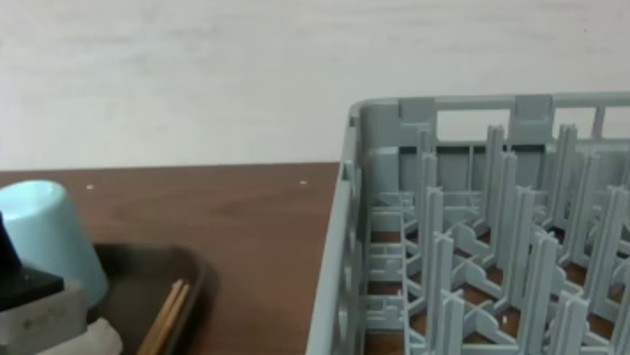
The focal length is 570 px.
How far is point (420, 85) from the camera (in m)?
0.571
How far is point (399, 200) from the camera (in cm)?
49.0
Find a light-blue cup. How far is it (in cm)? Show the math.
Position in the image: (34, 203)
Edges: (13, 183), (99, 300)
Size in the image = sqrt((99 - 13)**2 + (300 - 183)**2) = 145 px
Actual size ~ 9.9 cm
Distance from the camera = focal length * actual size / size in the image = 570 * 9.9 / 145 = 38.9 cm
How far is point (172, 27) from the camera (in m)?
0.563
